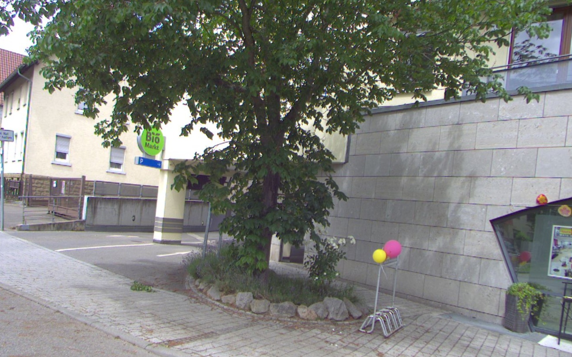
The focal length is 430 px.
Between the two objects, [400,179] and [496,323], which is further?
[400,179]

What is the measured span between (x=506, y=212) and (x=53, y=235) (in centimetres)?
1235

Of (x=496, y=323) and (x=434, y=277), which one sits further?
(x=434, y=277)

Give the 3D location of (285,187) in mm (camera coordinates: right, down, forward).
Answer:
(-20, 158, 7877)

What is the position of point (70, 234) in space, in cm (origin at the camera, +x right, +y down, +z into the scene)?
(-727, 179, 1392)

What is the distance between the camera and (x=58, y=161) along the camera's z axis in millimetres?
24627

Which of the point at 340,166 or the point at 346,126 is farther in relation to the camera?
the point at 340,166

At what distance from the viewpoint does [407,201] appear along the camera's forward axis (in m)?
9.91

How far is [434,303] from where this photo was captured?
9095 millimetres

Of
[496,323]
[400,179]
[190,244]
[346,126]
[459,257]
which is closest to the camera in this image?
[346,126]

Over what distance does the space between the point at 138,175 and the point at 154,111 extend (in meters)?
22.6

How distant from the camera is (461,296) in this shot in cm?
873

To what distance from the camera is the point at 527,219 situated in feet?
27.3

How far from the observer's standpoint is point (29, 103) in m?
23.6

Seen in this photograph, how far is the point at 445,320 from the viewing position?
25.8 feet

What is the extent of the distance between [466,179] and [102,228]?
13104mm

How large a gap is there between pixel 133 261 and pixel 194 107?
5809 mm

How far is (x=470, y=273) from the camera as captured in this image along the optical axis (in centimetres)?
869

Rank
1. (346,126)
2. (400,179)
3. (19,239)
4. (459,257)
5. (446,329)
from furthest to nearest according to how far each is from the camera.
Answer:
(19,239) > (400,179) > (459,257) > (446,329) > (346,126)

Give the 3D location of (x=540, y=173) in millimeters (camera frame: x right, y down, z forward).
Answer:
(4531, -59, 8145)

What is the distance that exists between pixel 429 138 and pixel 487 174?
146 cm

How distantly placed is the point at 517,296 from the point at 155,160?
37.3 ft

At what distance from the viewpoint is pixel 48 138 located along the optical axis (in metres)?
24.2
